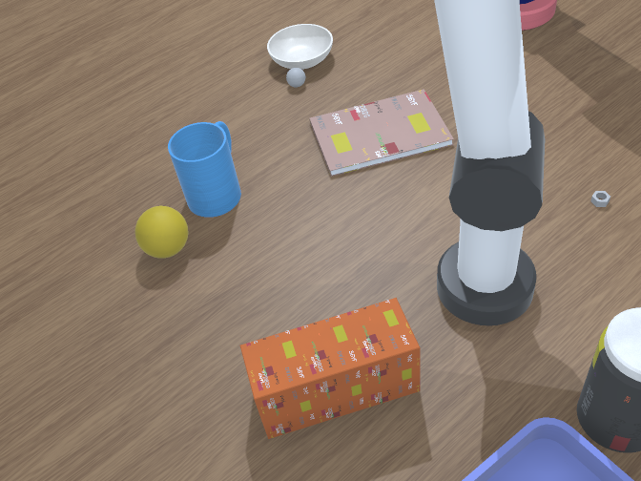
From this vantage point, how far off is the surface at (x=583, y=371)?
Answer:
0.765 meters.
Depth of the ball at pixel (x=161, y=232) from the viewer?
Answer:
0.885 meters.
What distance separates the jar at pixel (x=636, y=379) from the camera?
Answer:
0.608 meters.
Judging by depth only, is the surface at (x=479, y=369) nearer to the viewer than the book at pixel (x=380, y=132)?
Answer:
Yes.
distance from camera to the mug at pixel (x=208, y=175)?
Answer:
0.918 meters.
